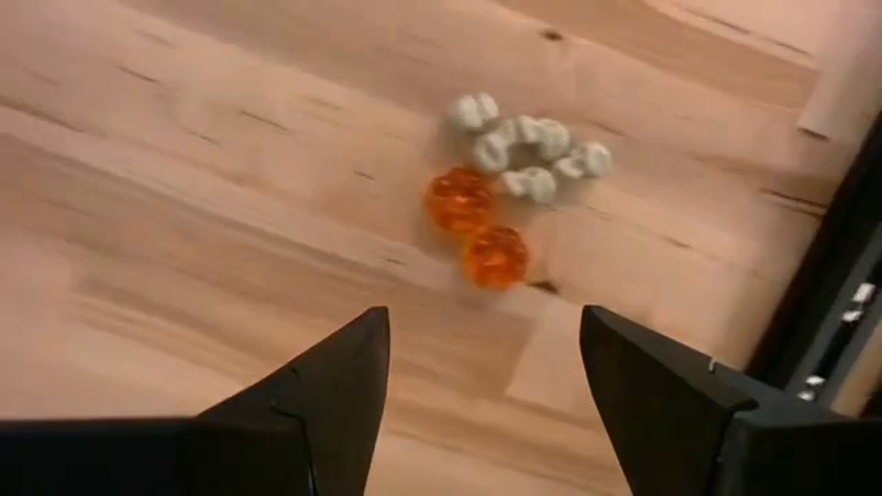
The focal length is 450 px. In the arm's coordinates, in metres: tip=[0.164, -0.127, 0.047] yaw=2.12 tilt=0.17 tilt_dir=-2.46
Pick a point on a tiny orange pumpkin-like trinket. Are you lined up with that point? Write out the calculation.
Tiny orange pumpkin-like trinket: at (494, 254)
Spot straight below the gripper: (483, 274)
Offset right in the picture ≈ 0.003 m
Offset up in the picture ≈ 0.007 m
Picture right, in the arm's axes = (cos(yaw), sin(yaw)) = (cos(2.12), sin(2.12)) = (-0.522, 0.853)
Picture up, in the arm's axes = (-sin(yaw), cos(yaw)) = (-0.853, -0.522)
Move = offset right × picture right + offset up × picture up = 0.003 × (-0.522, 0.853) + 0.007 × (-0.853, -0.522) = (-0.008, -0.001) m
New position = tip + move = (0.164, -0.127) + (-0.008, -0.001) = (0.156, -0.128) m
Distance to move = √((-0.008)² + (-0.001)²) = 0.008 m
Lined up (within 0.02 m)? 0.008 < 0.02, so yes
